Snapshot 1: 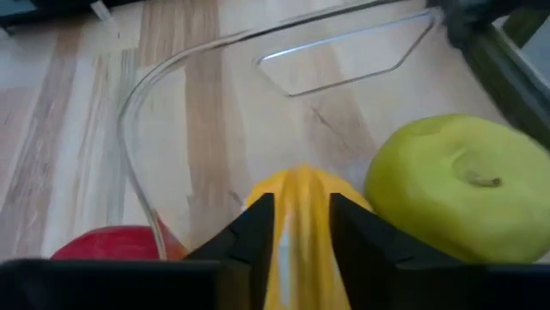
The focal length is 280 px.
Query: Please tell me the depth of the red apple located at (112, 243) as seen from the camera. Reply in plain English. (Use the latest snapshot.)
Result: About 120 mm from the camera.
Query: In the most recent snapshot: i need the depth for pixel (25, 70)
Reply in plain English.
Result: 264 mm or so.
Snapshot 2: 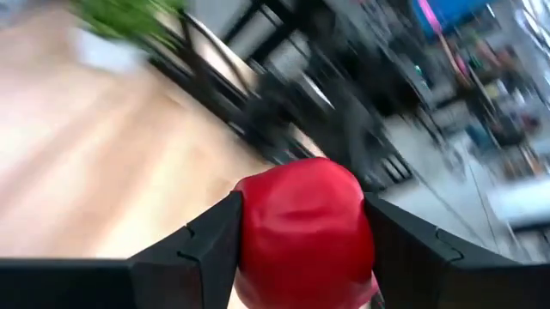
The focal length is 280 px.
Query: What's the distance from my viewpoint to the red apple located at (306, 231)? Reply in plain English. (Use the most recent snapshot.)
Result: 88 mm.
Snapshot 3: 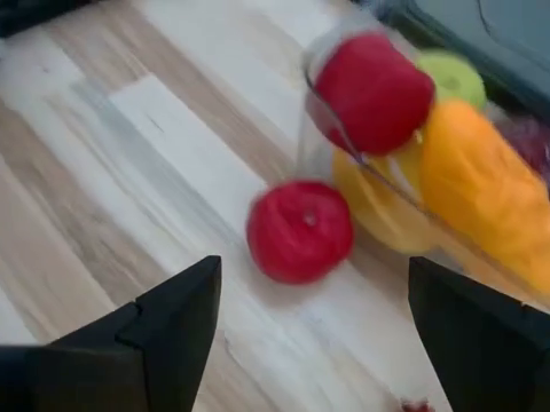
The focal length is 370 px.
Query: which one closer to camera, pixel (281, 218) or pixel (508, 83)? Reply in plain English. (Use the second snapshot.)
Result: That would be pixel (281, 218).
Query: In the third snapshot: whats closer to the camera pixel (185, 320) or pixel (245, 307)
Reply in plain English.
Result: Pixel (185, 320) is closer.
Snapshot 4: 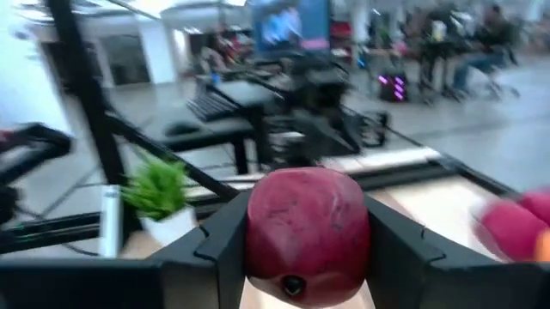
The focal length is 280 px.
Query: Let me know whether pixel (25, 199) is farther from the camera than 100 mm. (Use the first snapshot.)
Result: yes
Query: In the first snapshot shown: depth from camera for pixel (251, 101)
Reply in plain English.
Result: It's 220 mm away.
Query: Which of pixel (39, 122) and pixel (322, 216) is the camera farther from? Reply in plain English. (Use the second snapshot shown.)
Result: That would be pixel (39, 122).
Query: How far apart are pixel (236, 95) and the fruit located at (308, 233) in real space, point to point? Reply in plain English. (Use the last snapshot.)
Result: Just about 1136 mm.
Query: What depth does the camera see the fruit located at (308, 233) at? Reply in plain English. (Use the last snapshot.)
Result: It's roughly 79 mm from the lens.
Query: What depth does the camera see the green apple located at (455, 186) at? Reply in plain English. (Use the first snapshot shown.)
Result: 113 mm from the camera.
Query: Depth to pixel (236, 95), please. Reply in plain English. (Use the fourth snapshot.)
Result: Depth: 1168 mm.
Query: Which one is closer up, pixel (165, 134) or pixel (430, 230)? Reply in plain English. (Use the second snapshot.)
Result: Pixel (430, 230) is closer.
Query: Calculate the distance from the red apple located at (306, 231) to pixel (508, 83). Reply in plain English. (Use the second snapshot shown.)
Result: Best guess: 5387 mm.
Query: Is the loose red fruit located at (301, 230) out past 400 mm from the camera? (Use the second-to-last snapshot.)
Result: no
